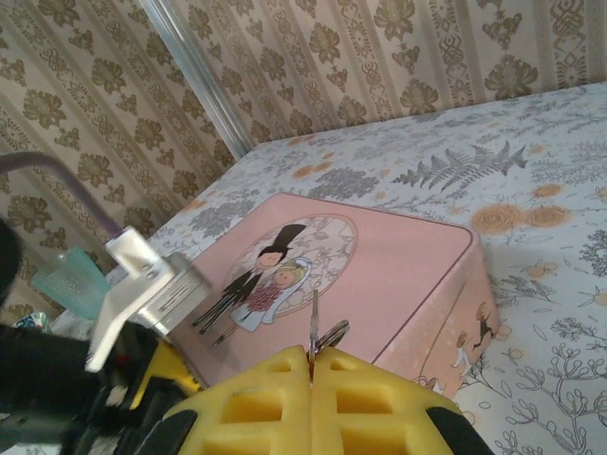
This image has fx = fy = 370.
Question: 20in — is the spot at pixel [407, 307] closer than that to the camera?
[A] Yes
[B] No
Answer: [A]

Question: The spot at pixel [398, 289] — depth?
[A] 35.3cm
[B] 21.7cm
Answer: [B]

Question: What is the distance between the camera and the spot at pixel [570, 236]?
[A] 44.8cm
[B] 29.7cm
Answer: [B]

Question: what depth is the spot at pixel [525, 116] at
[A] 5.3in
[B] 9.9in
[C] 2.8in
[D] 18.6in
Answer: [D]

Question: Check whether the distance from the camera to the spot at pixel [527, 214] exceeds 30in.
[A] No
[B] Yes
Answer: [A]

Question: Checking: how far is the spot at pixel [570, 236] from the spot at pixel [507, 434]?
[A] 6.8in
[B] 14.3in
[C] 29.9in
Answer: [A]

